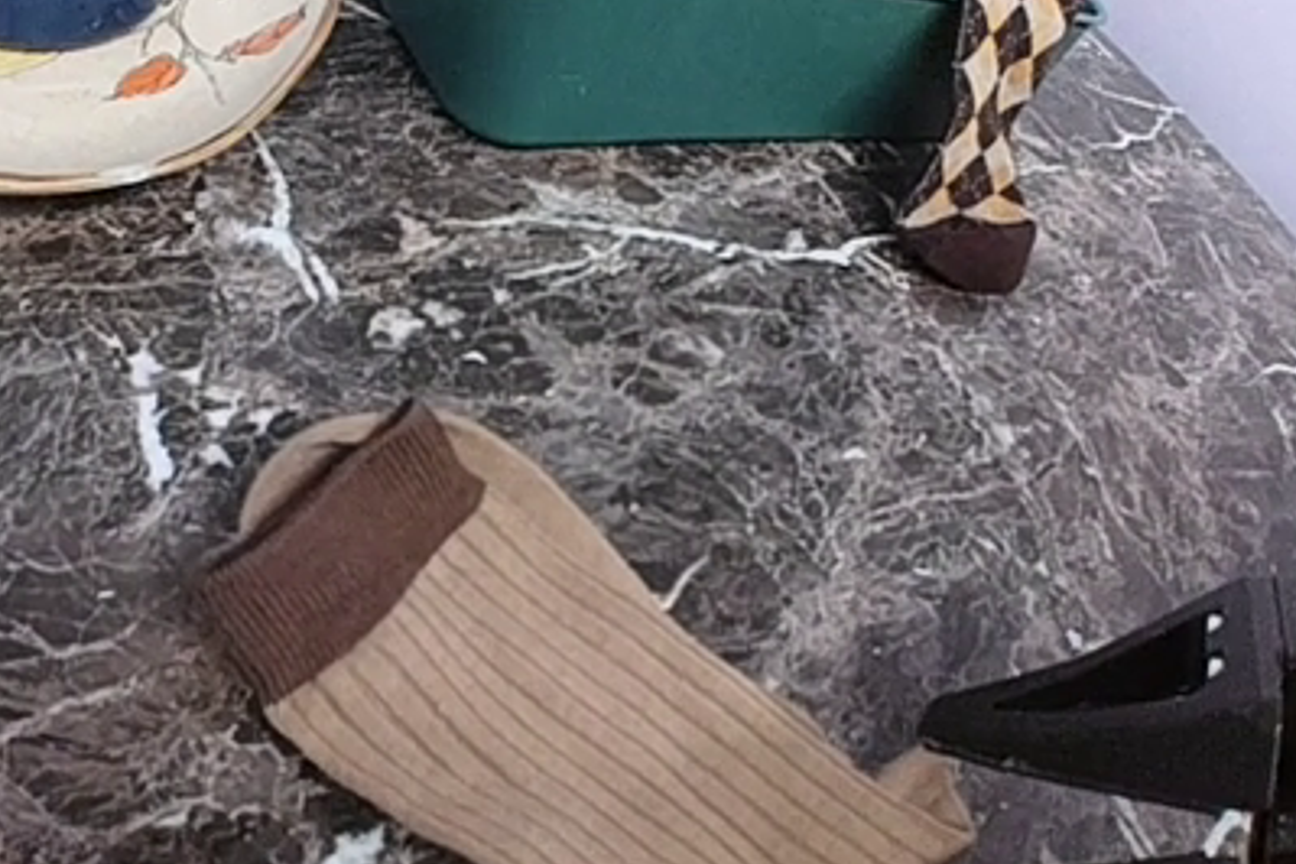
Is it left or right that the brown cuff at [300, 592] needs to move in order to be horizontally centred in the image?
Right.
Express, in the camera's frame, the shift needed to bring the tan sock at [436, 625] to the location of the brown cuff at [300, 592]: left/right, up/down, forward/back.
1.0 inches to the left, then 0.3 inches up, then 0.6 inches back.
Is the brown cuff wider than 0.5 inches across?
Yes.
